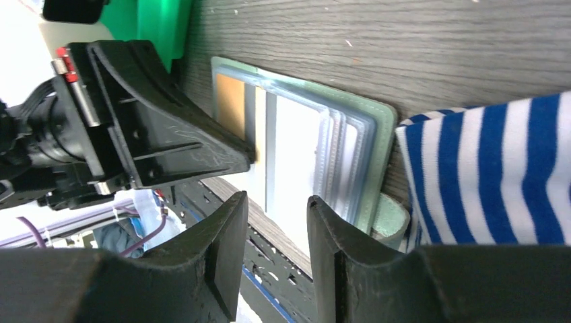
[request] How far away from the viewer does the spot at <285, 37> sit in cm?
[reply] about 16.3 centimetres
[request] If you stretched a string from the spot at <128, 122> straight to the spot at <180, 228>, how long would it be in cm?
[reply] about 29.4 centimetres
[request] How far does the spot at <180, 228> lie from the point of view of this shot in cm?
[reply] about 45.2 centimetres
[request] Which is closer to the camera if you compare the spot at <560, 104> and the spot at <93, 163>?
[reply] the spot at <560, 104>
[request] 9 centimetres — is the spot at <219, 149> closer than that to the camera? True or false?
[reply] false
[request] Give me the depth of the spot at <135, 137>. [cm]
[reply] about 19.6 centimetres
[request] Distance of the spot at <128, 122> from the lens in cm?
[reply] about 19.3 centimetres
